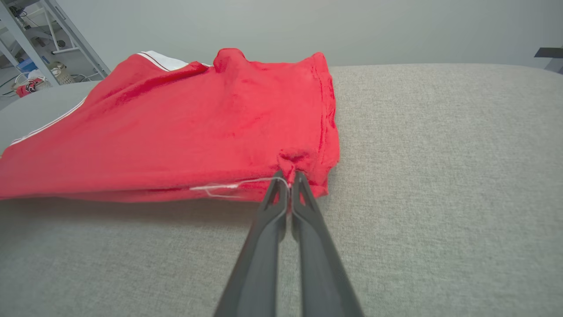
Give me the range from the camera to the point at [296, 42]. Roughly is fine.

roughly 498 millimetres

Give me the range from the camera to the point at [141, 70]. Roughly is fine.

roughly 343 millimetres

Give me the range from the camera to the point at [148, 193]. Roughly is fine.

roughly 183 millimetres

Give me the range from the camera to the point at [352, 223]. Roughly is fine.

roughly 160 millimetres

